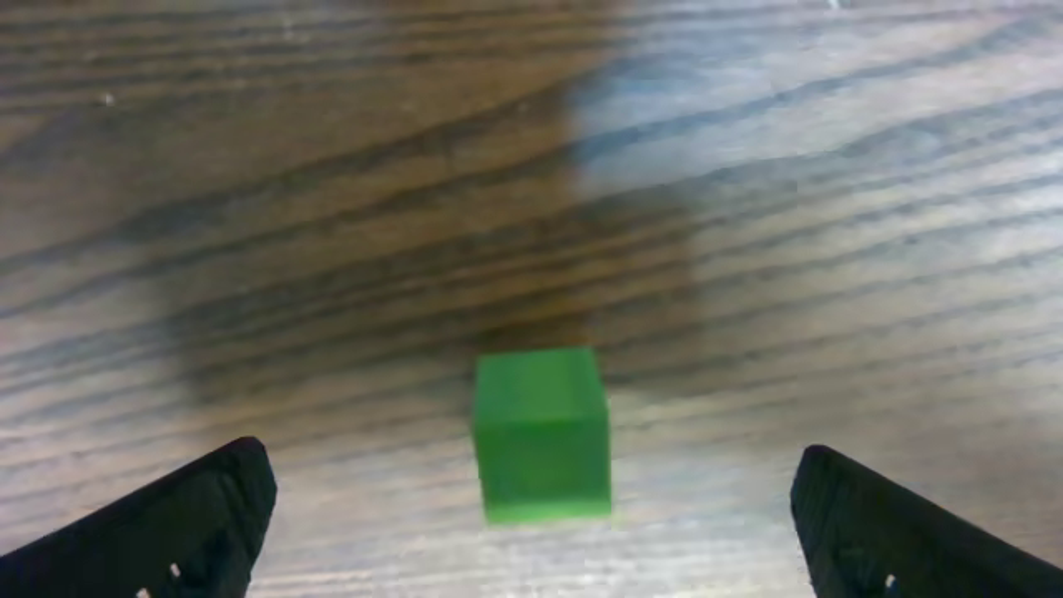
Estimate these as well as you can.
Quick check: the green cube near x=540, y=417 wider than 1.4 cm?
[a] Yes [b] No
[a] Yes
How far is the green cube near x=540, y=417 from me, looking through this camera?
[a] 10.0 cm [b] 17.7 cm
[a] 10.0 cm
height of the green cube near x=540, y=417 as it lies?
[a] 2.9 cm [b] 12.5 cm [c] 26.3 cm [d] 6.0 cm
[a] 2.9 cm
